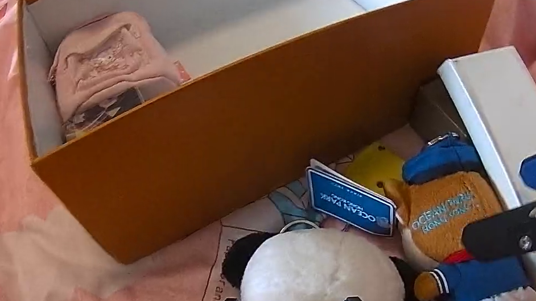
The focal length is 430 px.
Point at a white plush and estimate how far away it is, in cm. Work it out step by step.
Location: (300, 277)
Endpoints: (245, 270), (403, 299)
Apparent size = √((403 − 245)² + (299 − 270)²) = 161 px
Actual size ≈ 7.7 cm
Distance from the camera = focal length × actual size ÷ apparent size = 430 × 7.7 ÷ 161 = 20.6 cm
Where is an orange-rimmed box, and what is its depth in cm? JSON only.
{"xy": [307, 13], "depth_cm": 37.6}
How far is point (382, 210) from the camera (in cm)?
23.3
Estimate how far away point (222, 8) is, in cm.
37.9
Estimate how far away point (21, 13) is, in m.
0.243
